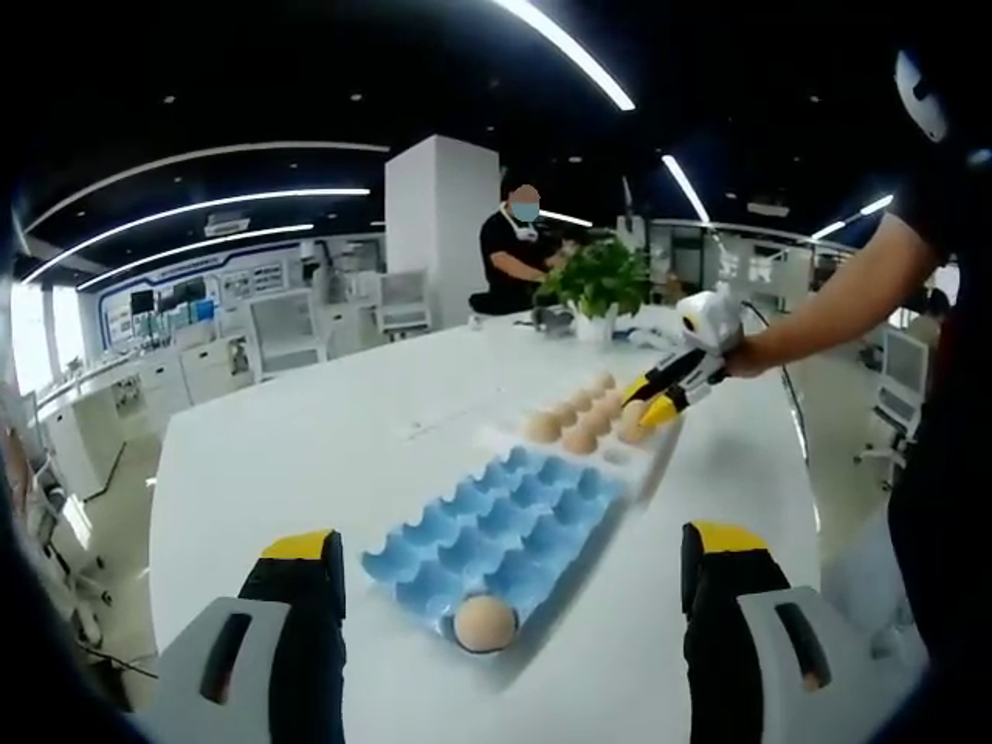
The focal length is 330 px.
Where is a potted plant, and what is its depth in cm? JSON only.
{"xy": [600, 282], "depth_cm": 88.8}
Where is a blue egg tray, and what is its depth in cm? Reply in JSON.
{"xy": [515, 526], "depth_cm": 27.2}
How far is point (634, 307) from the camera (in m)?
0.968
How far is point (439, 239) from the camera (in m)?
3.253
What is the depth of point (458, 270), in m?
3.494
